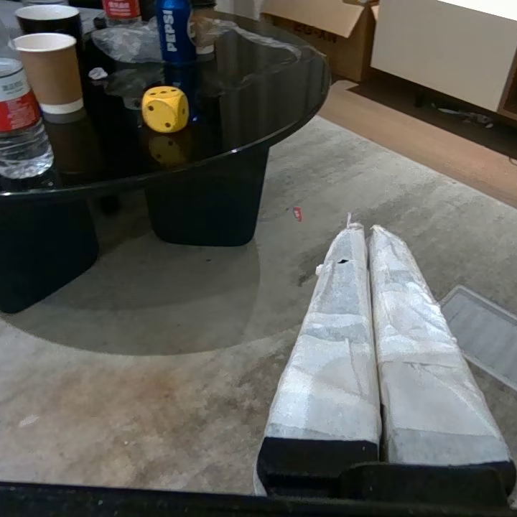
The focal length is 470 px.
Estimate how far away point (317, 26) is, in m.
1.992
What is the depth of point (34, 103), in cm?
52.2
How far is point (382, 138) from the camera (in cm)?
168.9
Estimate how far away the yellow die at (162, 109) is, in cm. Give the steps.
Actual span ≈ 6.2 cm
Endpoints: (141, 109), (188, 109)
Span in pixels = 188 − 141 = 47 px
Distance from the camera = focal length × actual span ÷ span in pixels = 470 × 6.2 ÷ 47 = 62.0 cm
